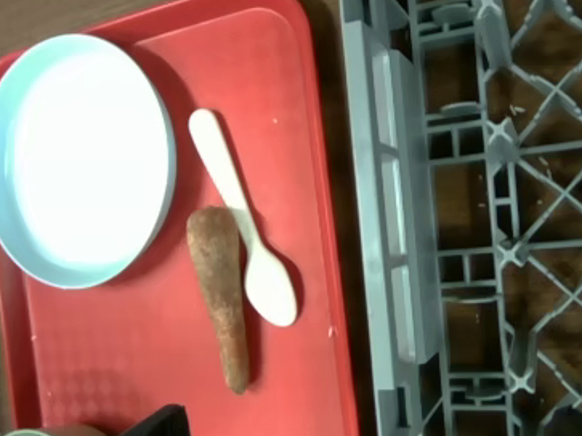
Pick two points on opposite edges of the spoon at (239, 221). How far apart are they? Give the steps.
Real size ≈ 15.7 cm
Edges: (193, 113), (284, 325)
Size in pixels = √((284 - 193)² + (325 - 113)²) = 231 px
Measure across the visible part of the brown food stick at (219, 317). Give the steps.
Real size ≈ 11.4 cm
Edges: (210, 207), (224, 378)
Size in pixels = √((224 - 210)² + (378 - 207)²) = 172 px
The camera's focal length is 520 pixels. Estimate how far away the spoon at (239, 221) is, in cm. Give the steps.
Depth = focal length · real size / size in pixels = 520 · 15.7 / 231 = 35.3 cm
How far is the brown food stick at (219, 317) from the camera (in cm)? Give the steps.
Depth = focal length · real size / size in pixels = 520 · 11.4 / 172 = 34.5 cm
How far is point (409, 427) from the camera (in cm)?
24.4
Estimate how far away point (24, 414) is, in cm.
41.7
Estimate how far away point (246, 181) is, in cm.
35.3
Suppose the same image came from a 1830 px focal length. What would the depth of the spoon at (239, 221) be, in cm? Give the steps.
Depth = focal length · real size / size in pixels = 1830 · 15.7 / 231 = 124.4 cm
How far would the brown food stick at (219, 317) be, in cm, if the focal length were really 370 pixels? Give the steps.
Depth = focal length · real size / size in pixels = 370 · 11.4 / 172 = 24.5 cm
